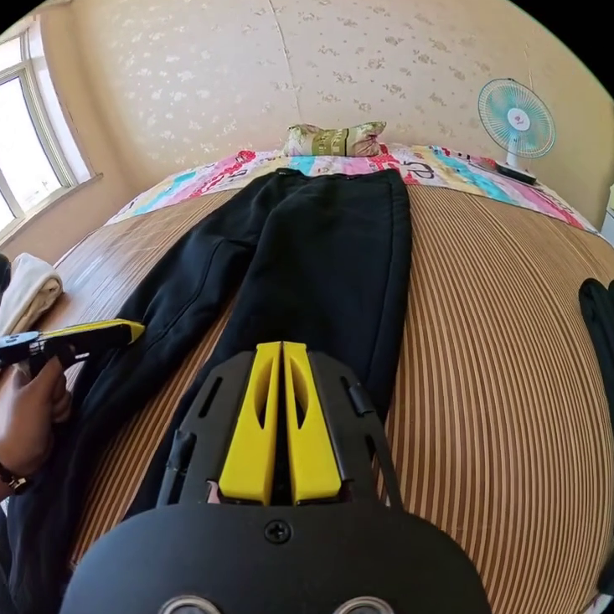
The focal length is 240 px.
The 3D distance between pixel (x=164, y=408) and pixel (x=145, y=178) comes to 1989 millimetres.
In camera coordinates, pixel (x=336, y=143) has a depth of 912 millimetres.
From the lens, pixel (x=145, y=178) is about 1437 millimetres away.
